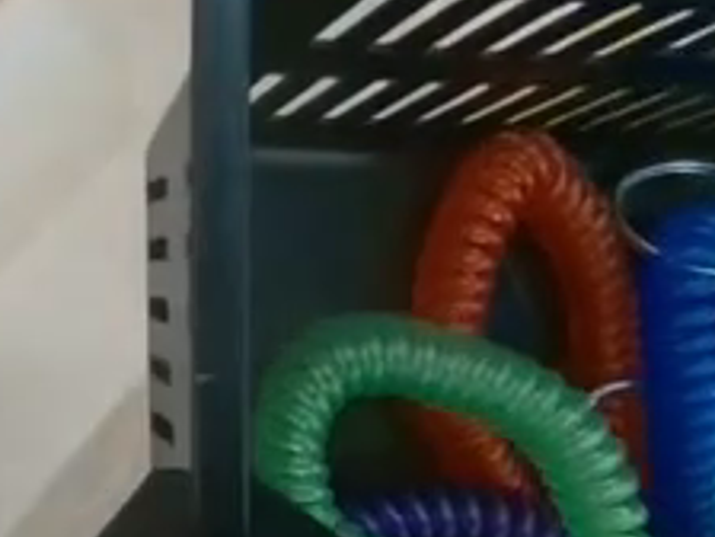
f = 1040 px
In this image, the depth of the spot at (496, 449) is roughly one hundred forty-nine millimetres.
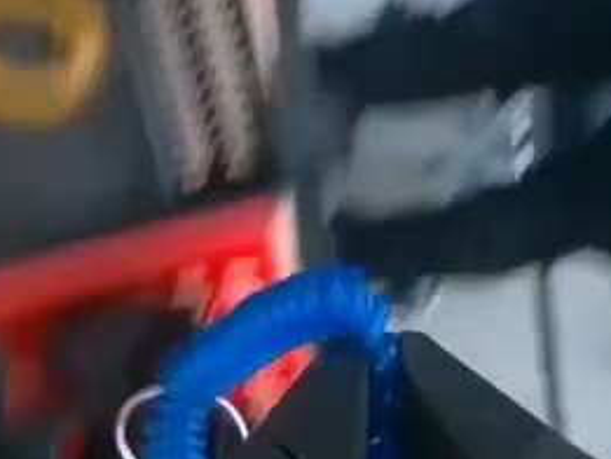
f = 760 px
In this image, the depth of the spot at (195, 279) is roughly two hundred fifty-nine millimetres.
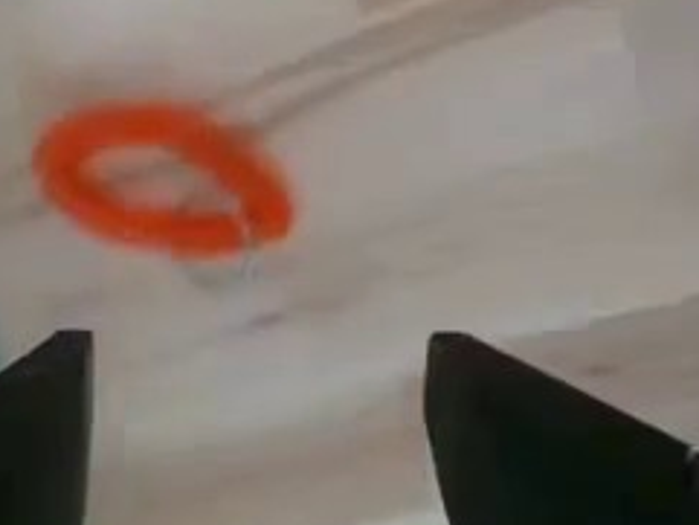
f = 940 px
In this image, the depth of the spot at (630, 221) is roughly two hundred thirty-three millimetres.
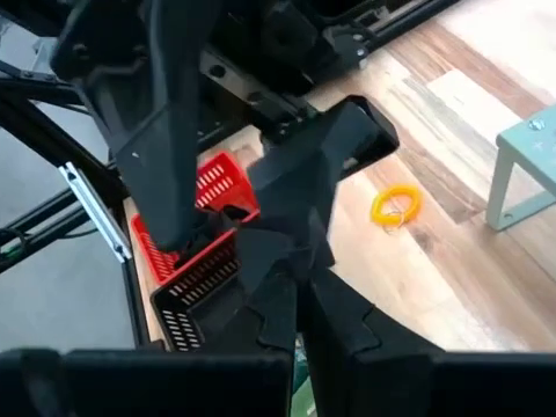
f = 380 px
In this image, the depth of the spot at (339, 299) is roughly seventy-eight millimetres.
